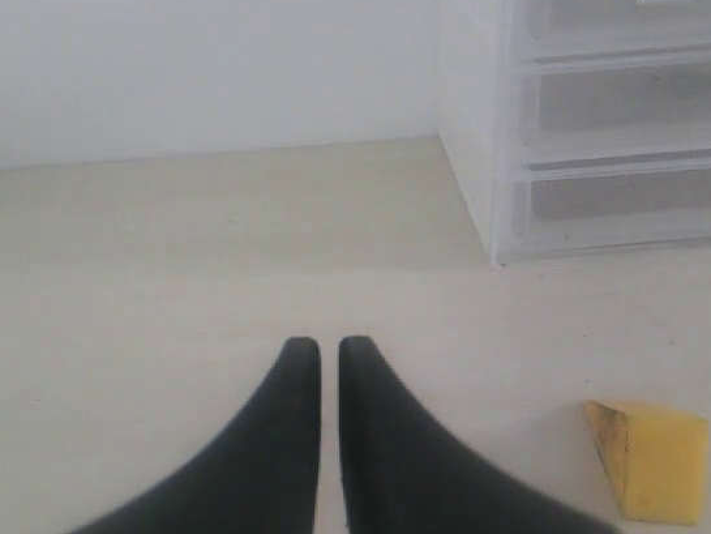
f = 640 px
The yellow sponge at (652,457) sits 29 centimeters from the camera.
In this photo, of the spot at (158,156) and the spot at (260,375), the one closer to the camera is the spot at (260,375).
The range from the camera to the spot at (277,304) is 44 centimeters.
